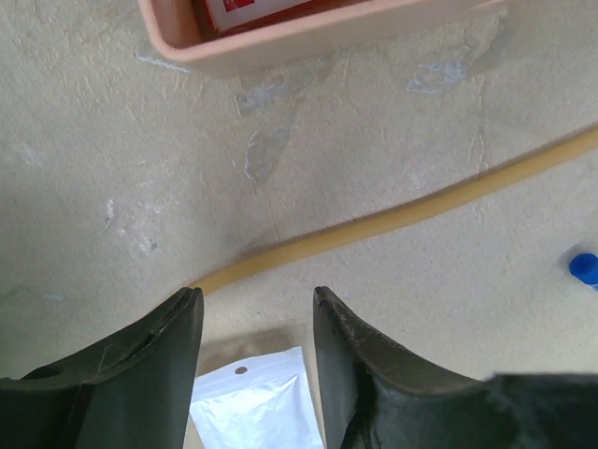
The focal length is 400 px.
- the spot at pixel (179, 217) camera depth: 0.17 m
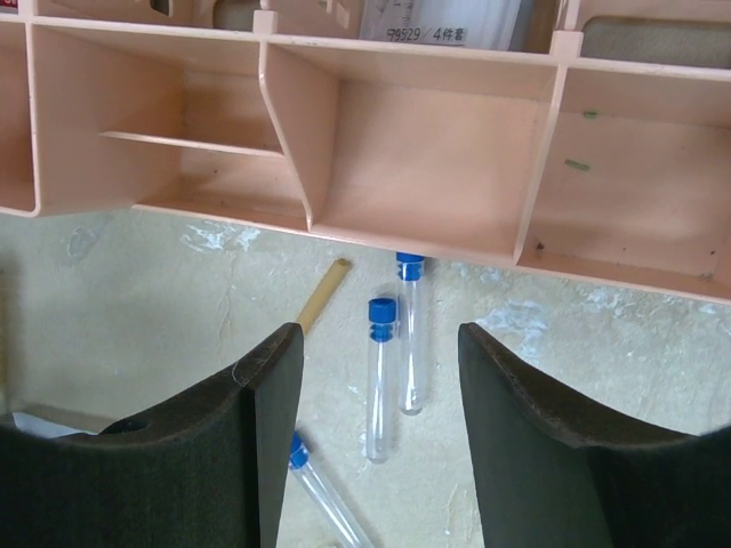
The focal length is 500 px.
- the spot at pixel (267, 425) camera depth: 0.10 m
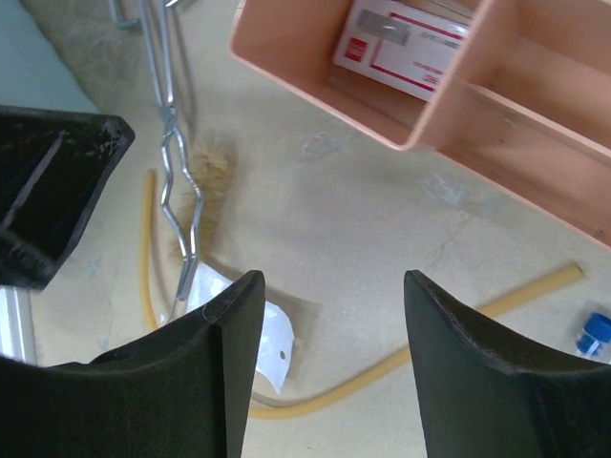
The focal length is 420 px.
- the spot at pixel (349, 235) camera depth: 0.25 m
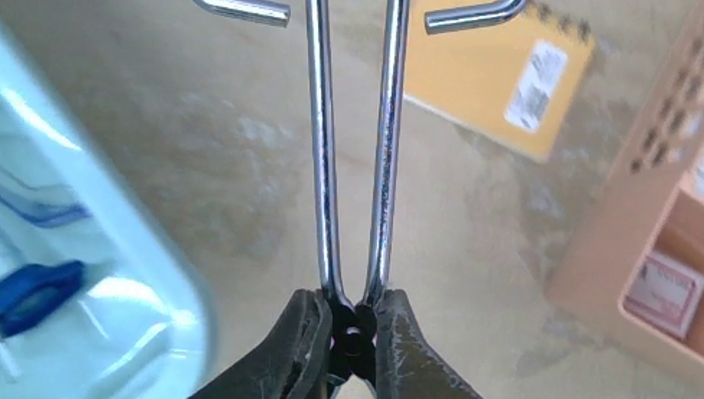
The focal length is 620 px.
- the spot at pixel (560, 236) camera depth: 0.35 m
